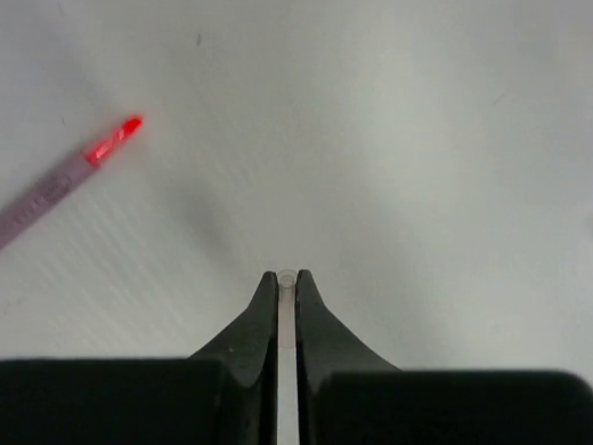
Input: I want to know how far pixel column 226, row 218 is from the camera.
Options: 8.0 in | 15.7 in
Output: 8.0 in
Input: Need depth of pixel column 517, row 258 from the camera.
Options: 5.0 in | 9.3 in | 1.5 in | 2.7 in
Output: 9.3 in
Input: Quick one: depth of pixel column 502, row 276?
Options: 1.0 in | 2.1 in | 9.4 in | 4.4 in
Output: 9.4 in
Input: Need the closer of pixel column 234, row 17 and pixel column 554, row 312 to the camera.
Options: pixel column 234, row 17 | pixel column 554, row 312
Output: pixel column 234, row 17
